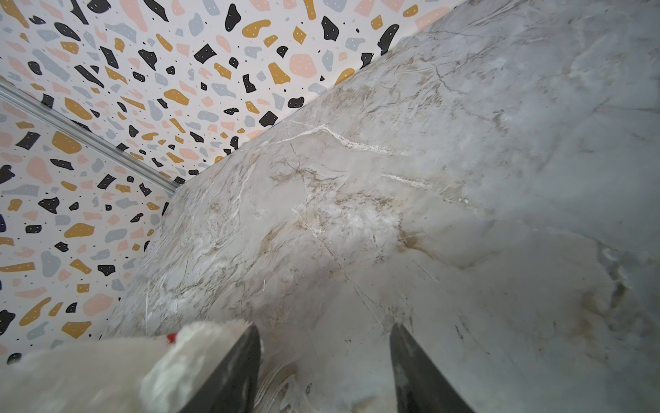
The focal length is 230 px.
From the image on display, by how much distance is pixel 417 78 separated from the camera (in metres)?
0.36

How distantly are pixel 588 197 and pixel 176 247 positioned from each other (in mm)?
727

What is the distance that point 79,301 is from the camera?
0.65 m

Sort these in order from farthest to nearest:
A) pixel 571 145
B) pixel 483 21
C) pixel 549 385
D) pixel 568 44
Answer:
pixel 483 21 > pixel 568 44 > pixel 571 145 > pixel 549 385

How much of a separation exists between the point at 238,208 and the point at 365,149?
0.30 metres

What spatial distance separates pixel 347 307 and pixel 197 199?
599mm

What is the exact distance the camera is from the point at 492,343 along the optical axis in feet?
0.55

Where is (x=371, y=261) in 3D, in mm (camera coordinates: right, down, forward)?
(51, 59, 254)

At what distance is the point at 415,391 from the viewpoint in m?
0.07

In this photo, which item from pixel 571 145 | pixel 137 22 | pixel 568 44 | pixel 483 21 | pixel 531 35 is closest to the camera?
pixel 571 145

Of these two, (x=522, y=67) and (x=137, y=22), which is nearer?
(x=522, y=67)

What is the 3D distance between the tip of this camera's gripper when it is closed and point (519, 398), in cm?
15.0

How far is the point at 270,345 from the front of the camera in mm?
279

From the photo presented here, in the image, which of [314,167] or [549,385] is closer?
[549,385]

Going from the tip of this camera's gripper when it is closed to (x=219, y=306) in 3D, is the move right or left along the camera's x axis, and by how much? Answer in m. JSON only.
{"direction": "left", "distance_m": 0.169}

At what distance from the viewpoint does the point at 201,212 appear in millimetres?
609

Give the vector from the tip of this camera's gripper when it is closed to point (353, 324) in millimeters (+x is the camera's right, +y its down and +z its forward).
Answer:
(30, 62, 138)

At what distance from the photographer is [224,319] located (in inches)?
13.85

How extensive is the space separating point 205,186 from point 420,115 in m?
0.61

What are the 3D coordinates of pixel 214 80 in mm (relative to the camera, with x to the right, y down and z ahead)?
(-272, -287, 576)

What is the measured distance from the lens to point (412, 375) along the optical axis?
7.0 centimetres

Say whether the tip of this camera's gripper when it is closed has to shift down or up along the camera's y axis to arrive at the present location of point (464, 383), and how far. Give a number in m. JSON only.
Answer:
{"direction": "down", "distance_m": 0.069}

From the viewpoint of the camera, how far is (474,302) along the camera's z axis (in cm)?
18.4

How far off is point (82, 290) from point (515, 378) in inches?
37.93

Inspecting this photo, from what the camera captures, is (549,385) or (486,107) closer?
(549,385)

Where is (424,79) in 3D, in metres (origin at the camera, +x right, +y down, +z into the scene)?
(0.148, -0.174, 0.347)

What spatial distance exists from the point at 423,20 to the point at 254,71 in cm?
37.0
